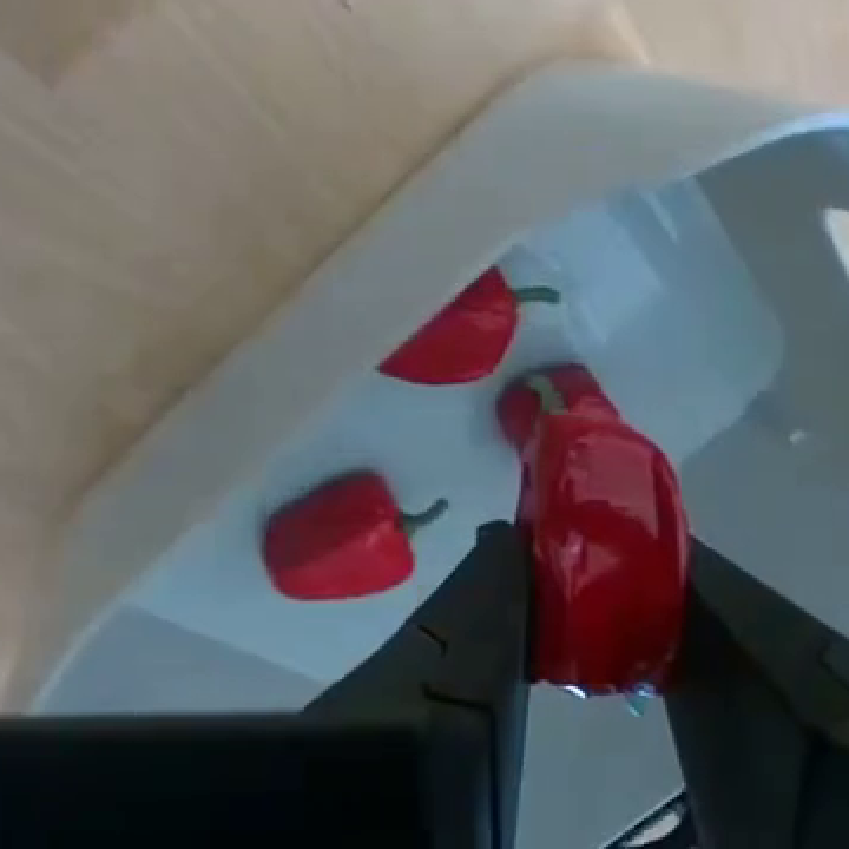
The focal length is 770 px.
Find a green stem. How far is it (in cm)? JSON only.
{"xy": [413, 520], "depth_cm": 20.9}
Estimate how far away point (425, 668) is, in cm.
6.5
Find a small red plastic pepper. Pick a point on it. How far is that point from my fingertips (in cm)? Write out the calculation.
Where the fingertips would meet: pixel (607, 560), depth ~ 10.9 cm
Small red plastic pepper: pixel (338, 555), depth ~ 18.3 cm
Ahead = object depth - fingertip depth = 18.3 - 10.9 = 7.4 cm
Right of the fingertips ~ -5.7 cm
Down from the fingertips ~ 1.1 cm
Distance = sqrt(ahead**2 + right**2 + down**2) = sqrt(7.4**2 + (-5.7)**2 + 1.1**2) = 9.4 cm
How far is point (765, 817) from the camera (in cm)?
7.0
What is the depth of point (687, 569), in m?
0.091
